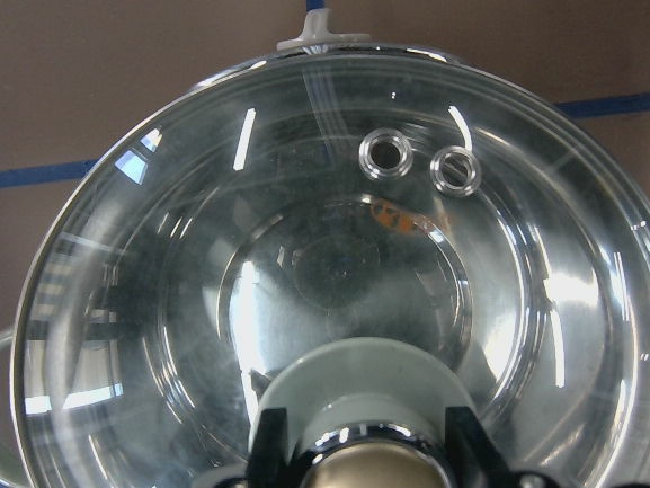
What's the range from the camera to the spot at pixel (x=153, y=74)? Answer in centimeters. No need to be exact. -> I'd say 29 cm.
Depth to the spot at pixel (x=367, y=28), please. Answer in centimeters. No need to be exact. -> The camera is 29 cm from the spot at pixel (x=367, y=28).
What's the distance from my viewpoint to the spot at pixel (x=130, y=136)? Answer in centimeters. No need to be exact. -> About 17 cm.
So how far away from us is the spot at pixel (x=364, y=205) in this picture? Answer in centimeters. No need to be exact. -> It's about 24 cm away.
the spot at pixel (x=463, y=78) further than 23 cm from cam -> no
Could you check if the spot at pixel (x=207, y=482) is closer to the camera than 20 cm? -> no
